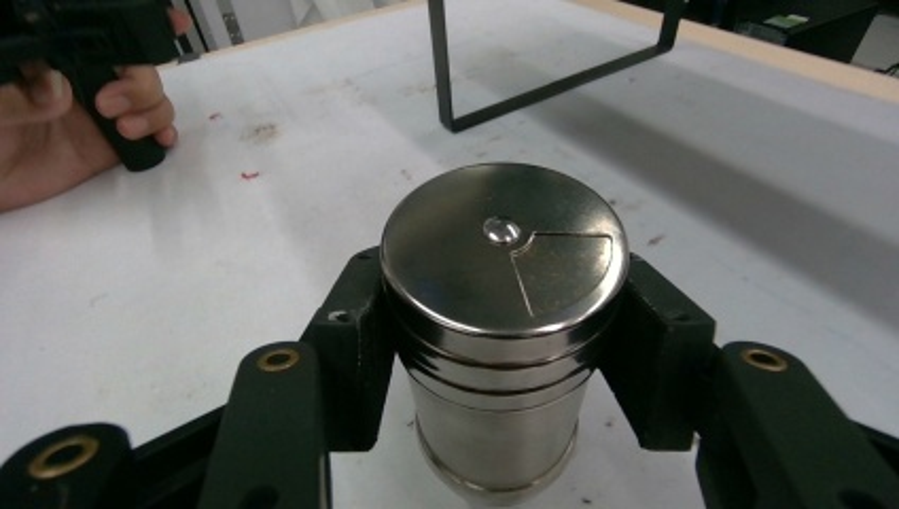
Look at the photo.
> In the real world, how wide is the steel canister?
3.5 cm.
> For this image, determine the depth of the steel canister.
7.7 cm.
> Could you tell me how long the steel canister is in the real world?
6.6 cm.
